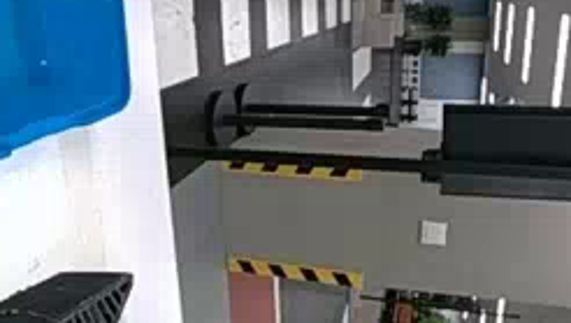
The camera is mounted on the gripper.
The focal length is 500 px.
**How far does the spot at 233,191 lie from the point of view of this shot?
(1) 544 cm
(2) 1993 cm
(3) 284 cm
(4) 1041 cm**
3

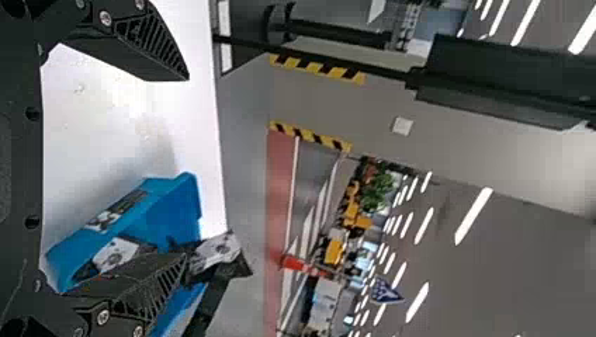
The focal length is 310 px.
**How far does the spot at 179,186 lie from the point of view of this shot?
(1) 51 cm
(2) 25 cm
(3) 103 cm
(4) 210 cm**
1

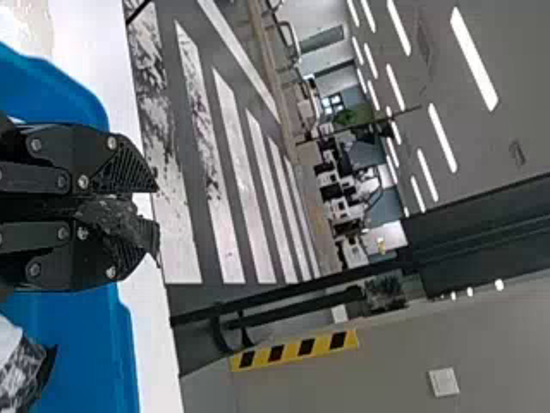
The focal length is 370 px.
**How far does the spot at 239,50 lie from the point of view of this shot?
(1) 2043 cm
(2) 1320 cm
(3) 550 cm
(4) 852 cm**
3

